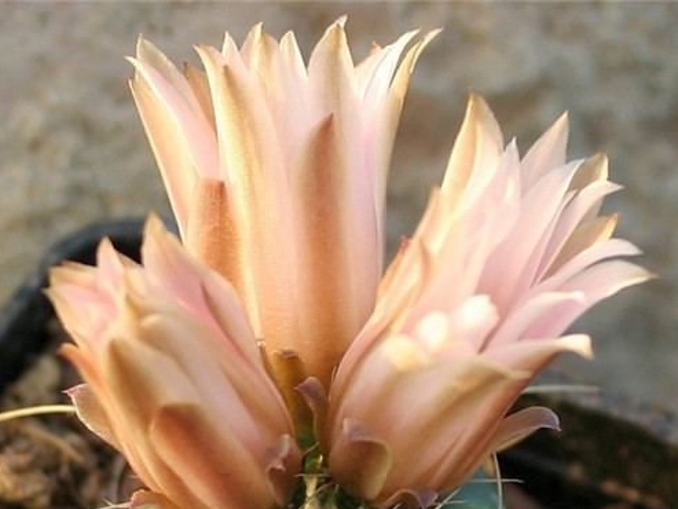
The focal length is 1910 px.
Relative to the camera, the small pebble @ (x=17, y=482) sits at a depth of 0.183 m.
Seen from the camera, the point at (x=277, y=183) lies at a depth of 0.141 m.
The point at (x=277, y=183) and the cluster of flowers @ (x=322, y=285) sit about 0.008 m from each other.
The point at (x=598, y=226) lies at a distance from the small pebble @ (x=17, y=482) of about 0.068 m.
